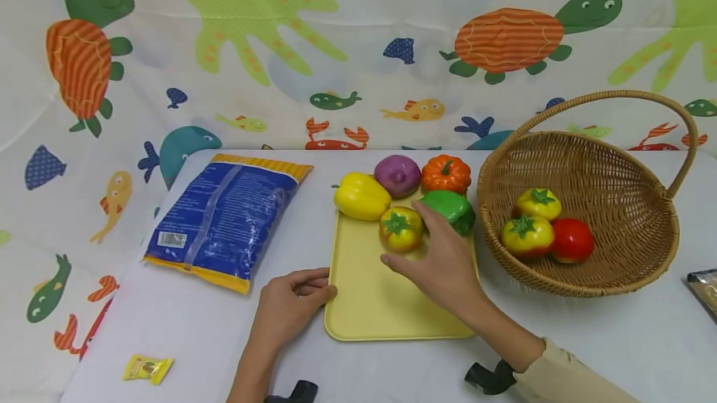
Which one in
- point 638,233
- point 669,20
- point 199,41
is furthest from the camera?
point 199,41

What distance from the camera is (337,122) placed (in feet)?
2.248

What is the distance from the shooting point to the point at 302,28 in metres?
0.515

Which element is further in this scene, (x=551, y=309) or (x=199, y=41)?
(x=199, y=41)

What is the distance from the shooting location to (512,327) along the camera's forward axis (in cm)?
39.7

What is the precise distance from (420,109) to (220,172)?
1.151 ft

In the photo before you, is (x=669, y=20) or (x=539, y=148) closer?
(x=669, y=20)

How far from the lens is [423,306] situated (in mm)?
547

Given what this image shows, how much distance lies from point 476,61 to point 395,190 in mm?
253

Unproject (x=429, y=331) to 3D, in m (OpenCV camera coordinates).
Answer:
(0.099, 0.200, 0.526)

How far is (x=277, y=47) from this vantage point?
55.0cm

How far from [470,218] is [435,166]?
11.5cm

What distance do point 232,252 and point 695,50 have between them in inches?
29.24

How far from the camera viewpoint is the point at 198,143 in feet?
2.553

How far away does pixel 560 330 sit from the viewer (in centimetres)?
49.0

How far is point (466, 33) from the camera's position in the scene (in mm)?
477

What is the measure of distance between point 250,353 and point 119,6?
516 millimetres

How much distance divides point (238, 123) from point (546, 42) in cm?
54.2

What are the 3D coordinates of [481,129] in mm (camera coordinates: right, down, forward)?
(222, -144, 652)

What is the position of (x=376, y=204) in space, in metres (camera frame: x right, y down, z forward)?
(0.031, 0.005, 0.604)

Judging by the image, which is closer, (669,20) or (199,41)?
(669,20)

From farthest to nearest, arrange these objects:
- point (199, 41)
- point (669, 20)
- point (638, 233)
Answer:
point (199, 41)
point (638, 233)
point (669, 20)

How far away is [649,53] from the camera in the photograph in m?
0.465
